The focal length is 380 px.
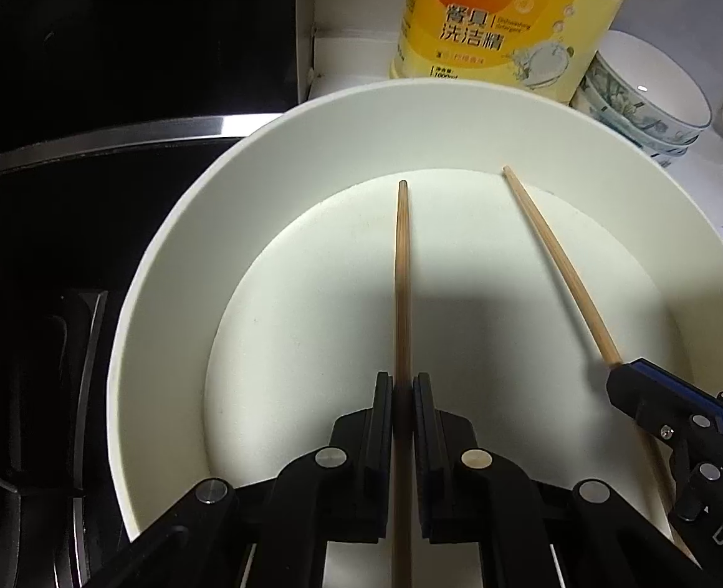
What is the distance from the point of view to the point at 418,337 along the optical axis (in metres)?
0.167

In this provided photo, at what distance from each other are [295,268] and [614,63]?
0.893ft

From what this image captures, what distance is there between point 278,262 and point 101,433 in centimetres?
13.5

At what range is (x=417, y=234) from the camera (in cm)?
19.0

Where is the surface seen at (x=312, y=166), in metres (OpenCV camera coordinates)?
(-0.024, -0.060, 0.173)

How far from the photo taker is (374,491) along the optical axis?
0.240ft

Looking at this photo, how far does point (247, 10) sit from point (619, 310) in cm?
28.1

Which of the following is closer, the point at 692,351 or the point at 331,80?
the point at 692,351

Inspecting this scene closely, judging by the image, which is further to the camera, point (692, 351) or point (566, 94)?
point (566, 94)

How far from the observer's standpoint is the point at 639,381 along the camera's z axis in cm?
11.5

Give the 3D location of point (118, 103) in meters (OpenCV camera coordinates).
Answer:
(-0.191, -0.142, 0.224)

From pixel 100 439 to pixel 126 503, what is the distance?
0.110 metres

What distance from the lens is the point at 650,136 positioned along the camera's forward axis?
0.650 feet

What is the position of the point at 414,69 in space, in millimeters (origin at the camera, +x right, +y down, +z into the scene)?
(31, -144, 214)

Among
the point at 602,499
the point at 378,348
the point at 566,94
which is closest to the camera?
the point at 602,499

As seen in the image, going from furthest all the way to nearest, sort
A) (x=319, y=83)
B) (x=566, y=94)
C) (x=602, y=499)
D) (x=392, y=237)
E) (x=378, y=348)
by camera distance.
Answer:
(x=319, y=83)
(x=566, y=94)
(x=392, y=237)
(x=378, y=348)
(x=602, y=499)

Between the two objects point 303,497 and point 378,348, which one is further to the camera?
point 378,348

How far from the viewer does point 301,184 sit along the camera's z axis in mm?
175

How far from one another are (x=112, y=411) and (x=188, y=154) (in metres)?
0.207

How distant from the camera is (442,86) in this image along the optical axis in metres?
0.167

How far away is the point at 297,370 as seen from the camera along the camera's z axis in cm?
15.7

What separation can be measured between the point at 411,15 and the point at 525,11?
2.71 inches

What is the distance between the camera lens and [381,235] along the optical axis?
18.8 centimetres
